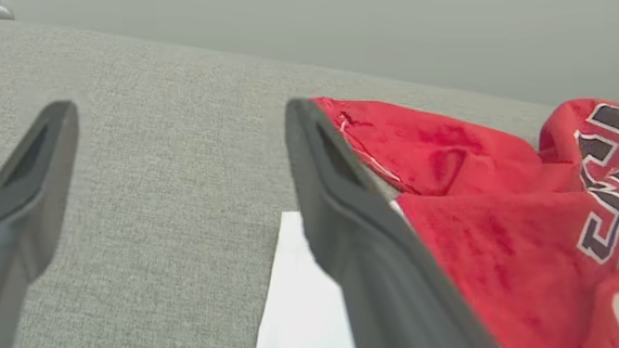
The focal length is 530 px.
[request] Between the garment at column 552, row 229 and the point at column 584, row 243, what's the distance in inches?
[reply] ~0.7 in
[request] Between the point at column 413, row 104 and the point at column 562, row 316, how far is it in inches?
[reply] ~8.2 in
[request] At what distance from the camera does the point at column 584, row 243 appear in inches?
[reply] ~12.1 in
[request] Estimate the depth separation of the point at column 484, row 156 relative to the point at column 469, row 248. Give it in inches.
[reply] ~2.4 in
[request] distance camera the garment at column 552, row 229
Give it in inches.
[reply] ~11.9 in
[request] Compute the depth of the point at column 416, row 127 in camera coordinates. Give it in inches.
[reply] ~15.5 in
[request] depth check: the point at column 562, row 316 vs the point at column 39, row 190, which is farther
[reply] the point at column 562, row 316
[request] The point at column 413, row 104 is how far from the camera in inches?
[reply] ~18.6 in
